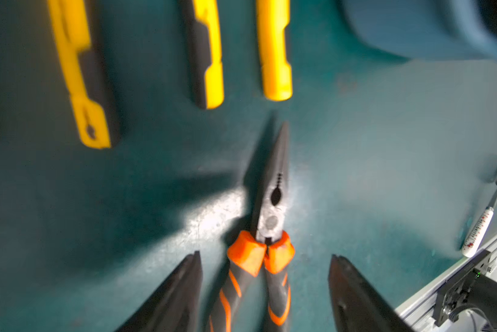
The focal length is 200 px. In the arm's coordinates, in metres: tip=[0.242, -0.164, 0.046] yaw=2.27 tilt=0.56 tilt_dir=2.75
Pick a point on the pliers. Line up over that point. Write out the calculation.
Pliers: at (262, 246)
Where the gripper would land: (238, 229)
Error right in the image ≈ 0.011 m
Error up in the image ≈ -0.008 m
Image right, in the arm's axes = (cos(yaw), sin(yaw)) = (cos(2.27), sin(2.27)) = (-0.644, 0.765)
Image up, in the arm's axes = (-sin(yaw), cos(yaw)) = (-0.765, -0.644)
Move = error right × image right + error up × image up = 0.011 × (-0.644, 0.765) + (-0.008) × (-0.765, -0.644) = (-0.001, 0.014) m
Target = tip + move = (0.242, -0.164) + (-0.001, 0.014) = (0.241, -0.150) m
Distance to move = √((-0.001)² + 0.014²) = 0.014 m
Lined up already (within 0.02 m)? 0.014 < 0.02, so yes
